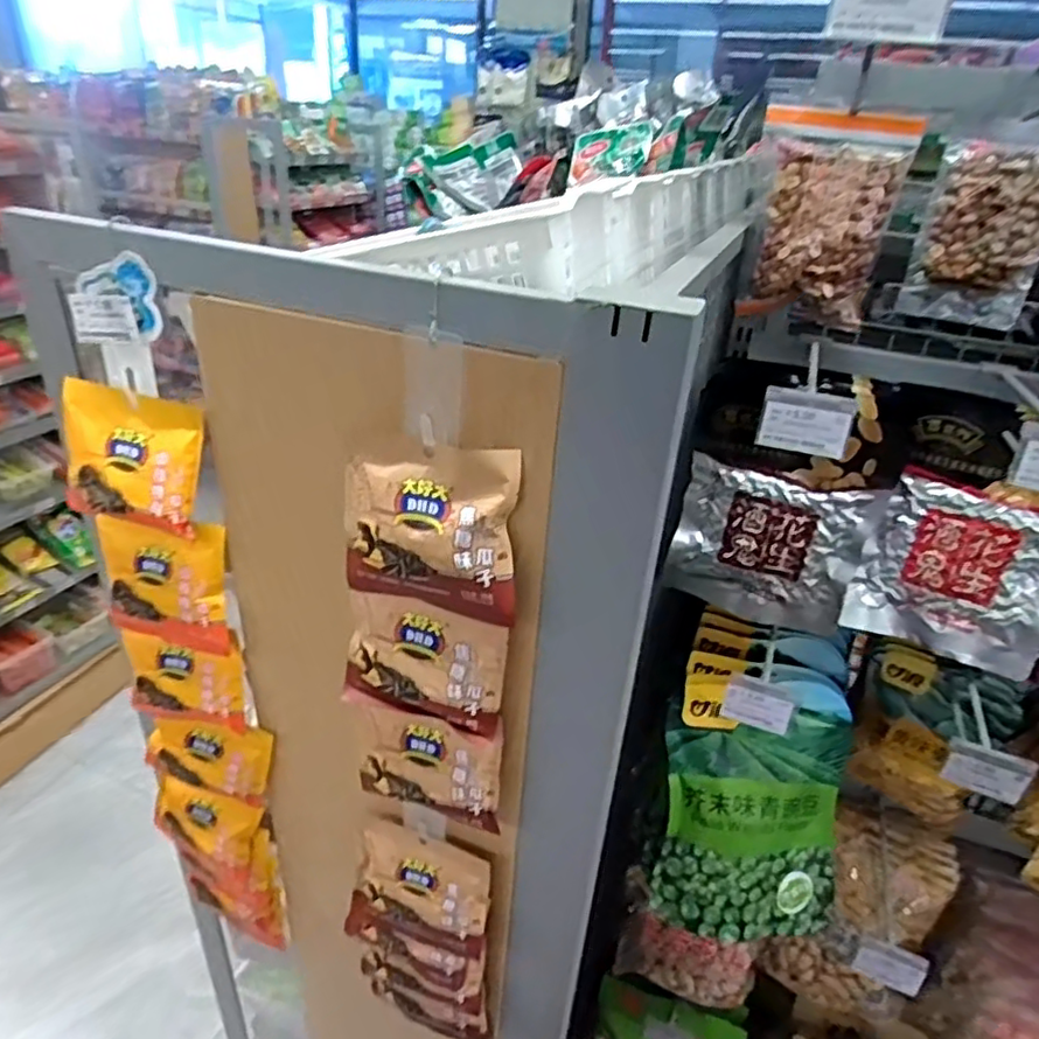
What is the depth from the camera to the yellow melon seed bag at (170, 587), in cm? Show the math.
Edges: (105, 570), (228, 570)
Actual span parallel to the image plane ≈ 9.3 cm
Span in pixels = 228 - 105 = 123 px
Focal length ≈ 710 px
Depth = focal length * actual span / span in pixels = 710 * 9.3 / 123 = 53.7 cm
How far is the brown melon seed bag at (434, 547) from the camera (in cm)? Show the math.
Edges: (499, 449), (499, 626)
Actual span parallel to the image plane ≈ 10.4 cm
Span in pixels = 626 - 449 = 177 px
Depth = focal length * actual span / span in pixels = 710 * 10.4 / 177 = 41.7 cm
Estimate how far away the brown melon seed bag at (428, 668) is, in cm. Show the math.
Edges: (350, 638), (504, 686)
Actual span parallel to the image plane ≈ 10.5 cm
Span in pixels = sqrt((504 - 350)^2 + (686 - 638)^2) = 161 px
Depth = focal length * actual span / span in pixels = 710 * 10.5 / 161 = 46.3 cm
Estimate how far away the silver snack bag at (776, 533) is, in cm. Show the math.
Edges: (678, 521), (860, 560)
Actual span parallel to the image plane ≈ 16.8 cm
Span in pixels = sqrt((860 - 678)^2 + (560 - 521)^2) = 186 px
Depth = focal length * actual span / span in pixels = 710 * 16.8 / 186 = 64.1 cm
